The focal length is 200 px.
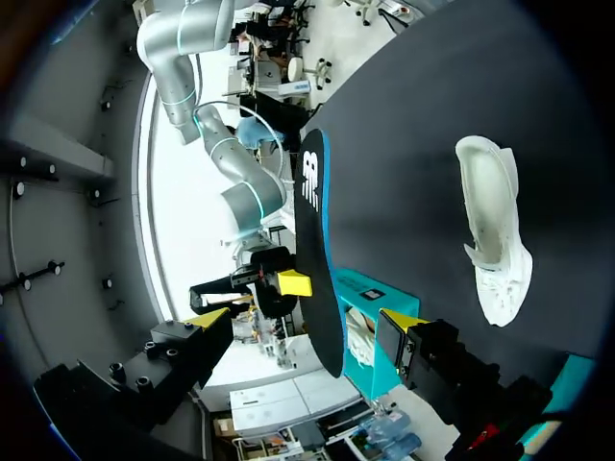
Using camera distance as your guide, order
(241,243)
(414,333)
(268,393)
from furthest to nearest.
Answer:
1. (268,393)
2. (241,243)
3. (414,333)

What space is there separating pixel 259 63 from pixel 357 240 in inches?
134.84

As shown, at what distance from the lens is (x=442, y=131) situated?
288 millimetres

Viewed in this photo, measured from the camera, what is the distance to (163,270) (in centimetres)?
262.0

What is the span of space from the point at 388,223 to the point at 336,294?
39.8 centimetres

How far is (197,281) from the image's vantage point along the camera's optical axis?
2799 millimetres

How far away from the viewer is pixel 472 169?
0.196 m

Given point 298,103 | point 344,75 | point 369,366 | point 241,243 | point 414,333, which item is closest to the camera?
point 414,333

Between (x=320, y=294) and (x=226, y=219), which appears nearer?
(x=320, y=294)

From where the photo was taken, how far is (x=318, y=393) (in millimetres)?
2337

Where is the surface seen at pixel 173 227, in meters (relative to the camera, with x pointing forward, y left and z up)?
(2.623, 2.016, 0.127)

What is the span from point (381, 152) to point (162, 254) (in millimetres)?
3272

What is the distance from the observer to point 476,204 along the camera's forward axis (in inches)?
7.77

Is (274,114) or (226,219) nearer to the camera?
(226,219)

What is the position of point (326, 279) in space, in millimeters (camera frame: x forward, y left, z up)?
(173, -18, -39)

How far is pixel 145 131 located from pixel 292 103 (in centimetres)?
247.5

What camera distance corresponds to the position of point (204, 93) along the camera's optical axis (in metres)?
2.502

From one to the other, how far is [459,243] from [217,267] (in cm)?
308.5

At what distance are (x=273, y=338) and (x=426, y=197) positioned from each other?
322.8 cm

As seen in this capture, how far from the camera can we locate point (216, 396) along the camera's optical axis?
7.730ft

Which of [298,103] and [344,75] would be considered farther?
[298,103]

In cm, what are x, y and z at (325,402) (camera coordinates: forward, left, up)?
(214.6, -27.5, -237.3)

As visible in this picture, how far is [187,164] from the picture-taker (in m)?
2.604
